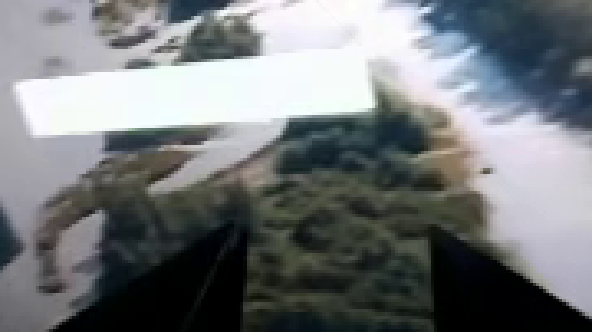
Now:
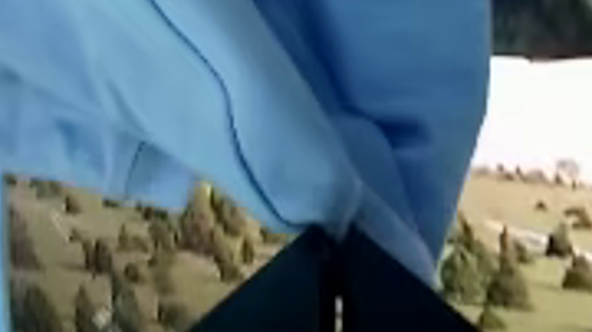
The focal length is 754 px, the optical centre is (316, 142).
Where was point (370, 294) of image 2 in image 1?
on the gripper
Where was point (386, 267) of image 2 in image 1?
on the gripper
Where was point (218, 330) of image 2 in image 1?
on the gripper
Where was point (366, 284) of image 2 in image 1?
on the gripper
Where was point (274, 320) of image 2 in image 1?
on the gripper
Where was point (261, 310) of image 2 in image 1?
on the gripper
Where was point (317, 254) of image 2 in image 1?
on the gripper
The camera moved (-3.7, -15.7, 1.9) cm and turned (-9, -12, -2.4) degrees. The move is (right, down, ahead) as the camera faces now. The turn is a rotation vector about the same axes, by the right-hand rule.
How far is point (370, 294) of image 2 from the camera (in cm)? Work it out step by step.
Same point in image 1: it moves with the camera, so can't triangulate
Depth by eye ~ 12.6 cm
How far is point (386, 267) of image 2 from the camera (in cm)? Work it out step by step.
Same point in image 1: it moves with the camera, so can't triangulate
Depth by eye ~ 13.8 cm
